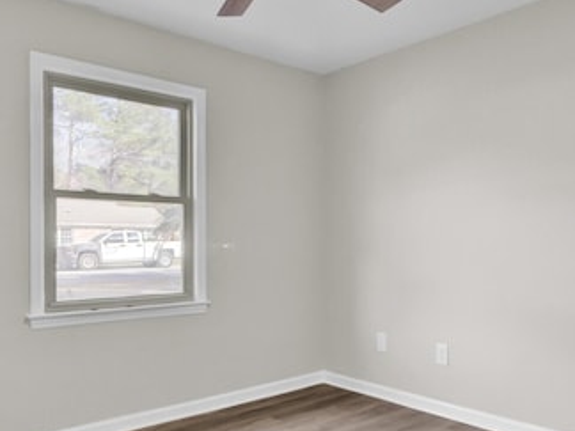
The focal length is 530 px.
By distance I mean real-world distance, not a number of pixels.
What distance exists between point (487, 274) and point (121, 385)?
2.32 metres

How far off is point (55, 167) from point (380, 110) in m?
2.15

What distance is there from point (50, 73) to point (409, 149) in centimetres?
221

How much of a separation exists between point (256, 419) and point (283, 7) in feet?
8.28

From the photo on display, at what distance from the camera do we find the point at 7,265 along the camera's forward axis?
2.93 metres

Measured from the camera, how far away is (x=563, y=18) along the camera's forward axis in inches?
111

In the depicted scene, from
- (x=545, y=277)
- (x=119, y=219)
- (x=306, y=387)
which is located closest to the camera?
(x=545, y=277)

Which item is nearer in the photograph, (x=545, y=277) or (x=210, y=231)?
(x=545, y=277)

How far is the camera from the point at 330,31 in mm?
3484

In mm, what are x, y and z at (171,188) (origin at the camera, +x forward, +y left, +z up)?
(3599, 743, 161)

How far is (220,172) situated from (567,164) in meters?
2.20

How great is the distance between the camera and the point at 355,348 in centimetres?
397

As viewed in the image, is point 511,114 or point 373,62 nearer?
point 511,114

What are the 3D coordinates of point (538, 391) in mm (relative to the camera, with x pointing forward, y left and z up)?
(2789, -1418, -991)

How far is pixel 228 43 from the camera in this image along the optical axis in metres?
3.74

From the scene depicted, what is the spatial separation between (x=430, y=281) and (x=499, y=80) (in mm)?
1322

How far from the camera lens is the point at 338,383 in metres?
4.08

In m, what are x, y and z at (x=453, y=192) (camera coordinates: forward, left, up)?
(3.34, -1.08, 0.14)

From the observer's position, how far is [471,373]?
3146mm

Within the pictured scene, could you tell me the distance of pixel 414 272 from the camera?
3550 millimetres

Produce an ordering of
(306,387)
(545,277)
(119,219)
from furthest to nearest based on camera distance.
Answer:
(306,387), (119,219), (545,277)

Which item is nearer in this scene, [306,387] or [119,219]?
[119,219]

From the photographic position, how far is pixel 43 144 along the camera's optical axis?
3.06 meters
